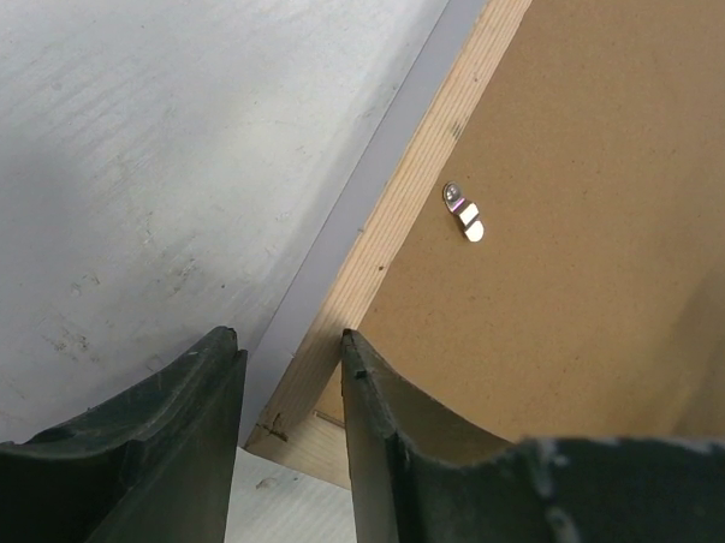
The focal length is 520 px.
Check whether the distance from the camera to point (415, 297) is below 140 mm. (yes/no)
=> No.
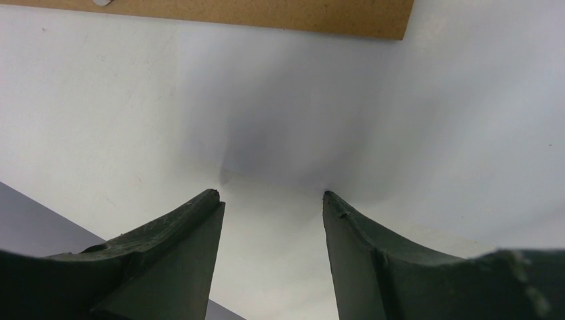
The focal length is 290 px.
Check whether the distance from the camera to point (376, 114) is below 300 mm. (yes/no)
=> Yes.
